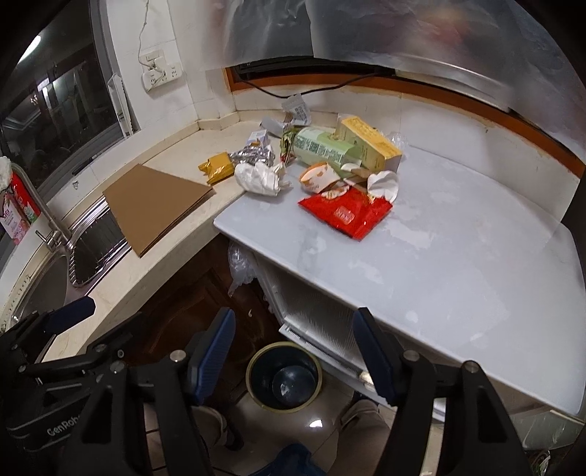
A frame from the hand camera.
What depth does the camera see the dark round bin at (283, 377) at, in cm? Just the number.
80.1
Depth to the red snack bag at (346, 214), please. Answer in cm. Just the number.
25.0
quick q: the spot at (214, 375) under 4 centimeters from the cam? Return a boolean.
False
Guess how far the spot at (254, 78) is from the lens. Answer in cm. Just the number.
51.8
